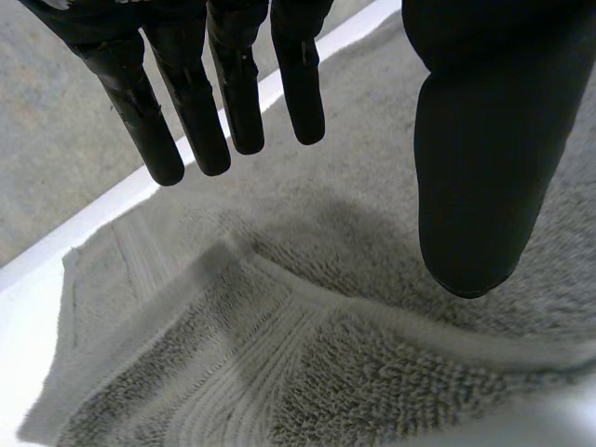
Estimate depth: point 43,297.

373 mm

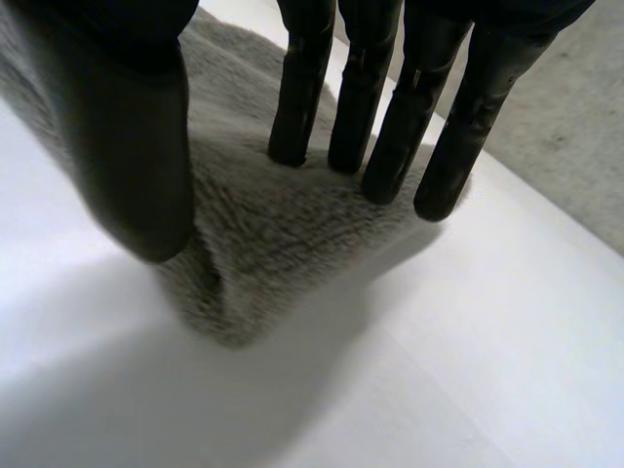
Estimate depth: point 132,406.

105 mm

